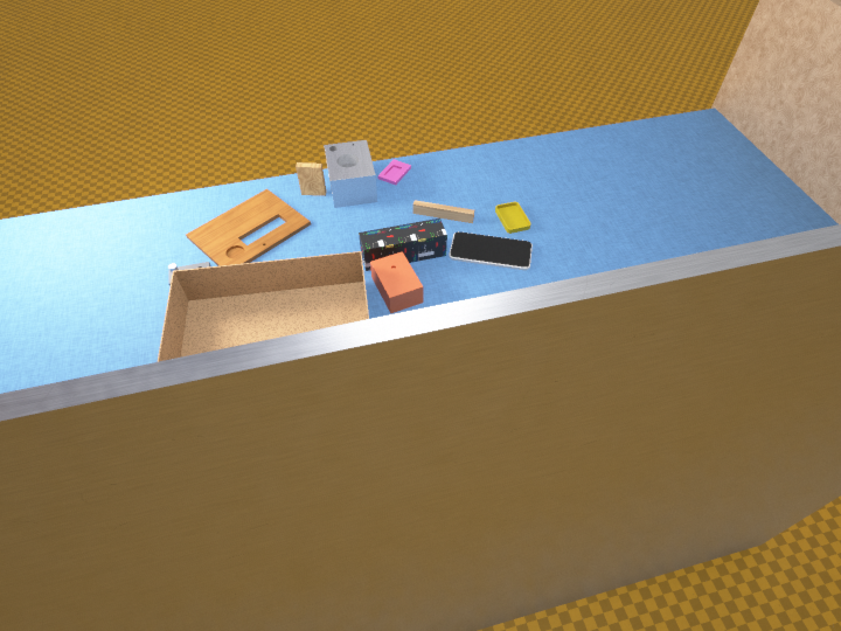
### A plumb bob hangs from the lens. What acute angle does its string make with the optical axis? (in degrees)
38

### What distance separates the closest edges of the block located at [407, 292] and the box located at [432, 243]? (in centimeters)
0.9

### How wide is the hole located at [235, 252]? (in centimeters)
3.5

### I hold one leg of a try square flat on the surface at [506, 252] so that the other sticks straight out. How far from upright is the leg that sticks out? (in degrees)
0

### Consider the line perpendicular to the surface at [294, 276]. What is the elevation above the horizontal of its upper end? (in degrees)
0

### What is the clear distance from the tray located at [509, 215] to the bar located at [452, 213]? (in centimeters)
5.0

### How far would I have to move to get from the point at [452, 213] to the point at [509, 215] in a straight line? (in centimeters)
12.0

